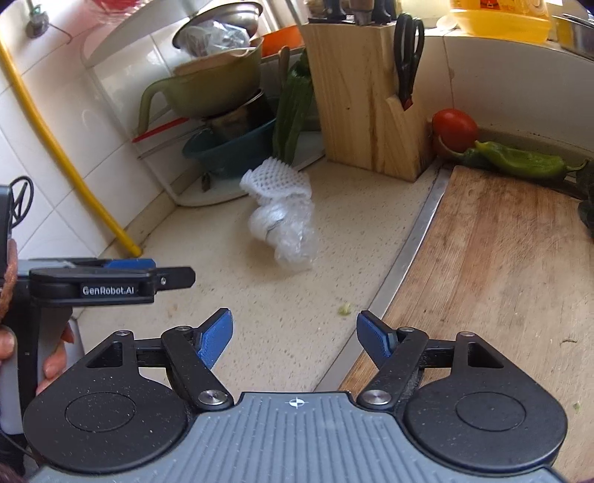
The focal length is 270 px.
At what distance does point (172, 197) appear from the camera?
0.498m

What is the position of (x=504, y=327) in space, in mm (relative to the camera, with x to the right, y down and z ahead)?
(149, 54, 155)

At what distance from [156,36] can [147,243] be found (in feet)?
1.333

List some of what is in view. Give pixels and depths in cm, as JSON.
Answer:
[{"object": "cutting board", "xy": [501, 279], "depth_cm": 17.9}]

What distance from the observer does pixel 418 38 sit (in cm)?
22.2

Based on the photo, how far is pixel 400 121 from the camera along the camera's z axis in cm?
28.0

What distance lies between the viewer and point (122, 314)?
0.354 metres

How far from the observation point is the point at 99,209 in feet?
1.294

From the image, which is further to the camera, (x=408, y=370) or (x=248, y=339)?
(x=248, y=339)

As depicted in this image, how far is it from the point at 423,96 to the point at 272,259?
29.2cm

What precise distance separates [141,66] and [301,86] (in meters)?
0.315

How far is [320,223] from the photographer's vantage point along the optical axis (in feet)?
1.087

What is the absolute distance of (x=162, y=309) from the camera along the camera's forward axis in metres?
0.329

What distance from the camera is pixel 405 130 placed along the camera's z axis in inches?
11.35

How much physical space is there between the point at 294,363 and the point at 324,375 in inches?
1.12

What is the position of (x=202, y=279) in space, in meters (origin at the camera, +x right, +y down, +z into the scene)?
(-0.118, 0.035, 0.339)

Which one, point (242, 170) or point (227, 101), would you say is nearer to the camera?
point (227, 101)
